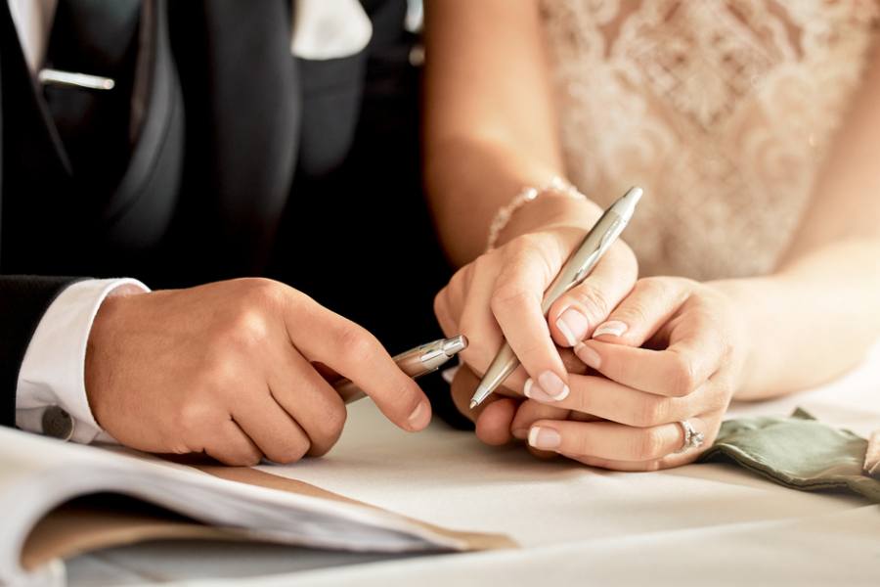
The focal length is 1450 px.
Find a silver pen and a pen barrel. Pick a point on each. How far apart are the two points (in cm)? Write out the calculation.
Silver pen: at (566, 282), depth ≈ 63.6 cm
Pen barrel: at (411, 364), depth ≈ 61.3 cm
Offset in the image plane ≈ 7.6 cm
Depth offset = 63.6 - 61.3 = 2.3 cm
Total distance = sqrt(offset in the image plane^2 + depth offset^2) = sqrt(7.6^2 + 2.3^2) = 7.9 cm
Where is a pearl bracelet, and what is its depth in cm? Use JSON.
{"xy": [525, 200], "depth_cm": 79.7}
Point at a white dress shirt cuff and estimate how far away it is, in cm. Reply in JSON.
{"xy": [65, 361], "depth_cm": 60.4}
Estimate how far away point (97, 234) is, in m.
0.804
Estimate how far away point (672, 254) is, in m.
1.042
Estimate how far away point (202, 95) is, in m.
0.843
